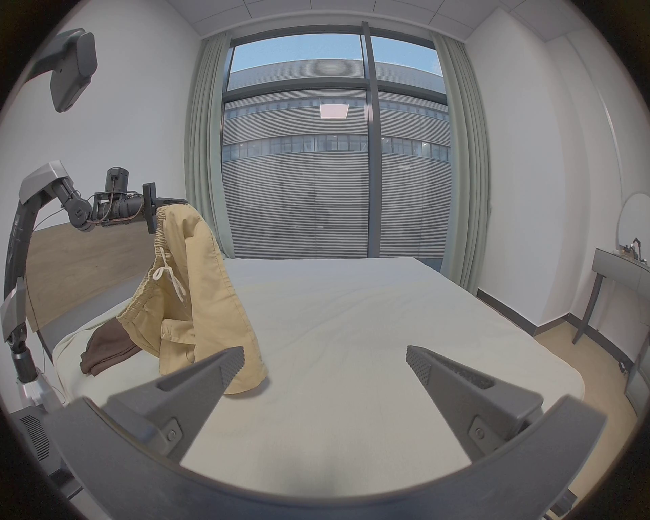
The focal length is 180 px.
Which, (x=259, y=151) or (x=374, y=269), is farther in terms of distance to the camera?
(x=259, y=151)

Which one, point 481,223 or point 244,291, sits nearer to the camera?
point 244,291

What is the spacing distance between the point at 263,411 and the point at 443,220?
71.81 inches

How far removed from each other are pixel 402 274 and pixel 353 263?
1.241 feet

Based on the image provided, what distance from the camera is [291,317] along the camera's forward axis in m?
0.65

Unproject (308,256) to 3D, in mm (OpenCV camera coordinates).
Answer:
(-141, -48, 1653)

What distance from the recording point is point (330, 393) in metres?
0.34

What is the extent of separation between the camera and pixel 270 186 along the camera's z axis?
1.47m

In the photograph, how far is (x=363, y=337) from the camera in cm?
53.0

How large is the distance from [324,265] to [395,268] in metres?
0.50

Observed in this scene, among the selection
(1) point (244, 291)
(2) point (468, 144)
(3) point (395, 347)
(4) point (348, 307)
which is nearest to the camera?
(3) point (395, 347)

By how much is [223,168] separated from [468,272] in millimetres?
2497

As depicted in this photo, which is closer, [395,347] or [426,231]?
[395,347]

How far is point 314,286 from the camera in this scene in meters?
0.91

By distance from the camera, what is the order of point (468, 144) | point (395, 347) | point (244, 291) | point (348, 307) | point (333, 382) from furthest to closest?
point (468, 144)
point (244, 291)
point (348, 307)
point (395, 347)
point (333, 382)

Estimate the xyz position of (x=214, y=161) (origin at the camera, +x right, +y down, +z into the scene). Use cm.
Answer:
(-92.7, -85.1, 122.6)

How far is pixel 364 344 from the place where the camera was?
1.628ft

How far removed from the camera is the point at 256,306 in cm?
71.8

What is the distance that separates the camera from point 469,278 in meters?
1.37

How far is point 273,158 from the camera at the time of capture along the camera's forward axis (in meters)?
1.40

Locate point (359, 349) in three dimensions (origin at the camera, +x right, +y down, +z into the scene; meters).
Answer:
(0.106, 0.258, 0.477)

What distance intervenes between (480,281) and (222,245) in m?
2.46

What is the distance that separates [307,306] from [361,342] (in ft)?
0.94
